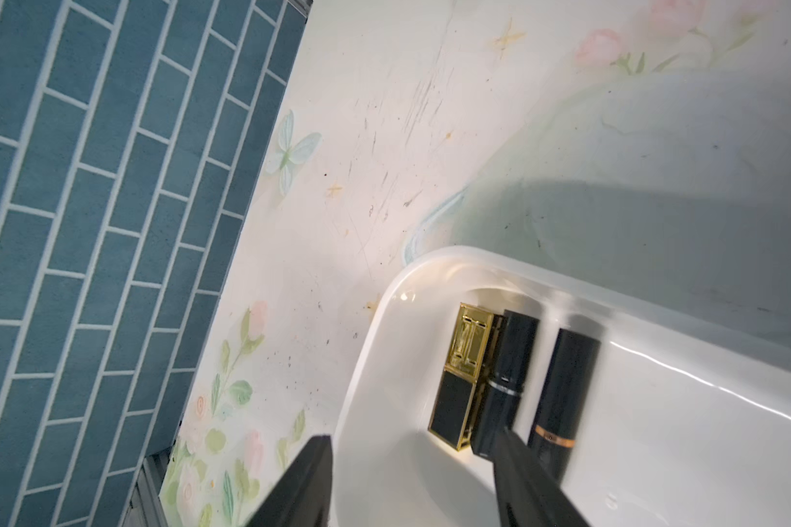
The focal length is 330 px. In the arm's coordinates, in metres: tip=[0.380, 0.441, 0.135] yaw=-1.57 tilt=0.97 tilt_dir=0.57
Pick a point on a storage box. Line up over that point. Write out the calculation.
Storage box: at (665, 362)
Spot straight below the gripper: (534, 412)
Offset right in the image ≈ 0.063 m
Offset up in the image ≈ 0.024 m
Image right, in the arm's axes = (cos(yaw), sin(yaw)) = (cos(-1.57), sin(-1.57)) = (0.001, -1.000)
Image up, in the arm's axes = (-sin(yaw), cos(yaw)) = (1.000, 0.001)
Move = offset right · image right + offset up · image up = 0.063 · (0.001, -1.000) + 0.024 · (1.000, 0.001) = (0.024, -0.063) m
Target = tip + move = (0.380, 0.441) + (0.024, -0.063) = (0.404, 0.378) m
Length of the move = √(0.024² + (-0.063)²) = 0.067 m
Lined up before moving (within 0.02 m)? 0.067 ≥ 0.02, so no
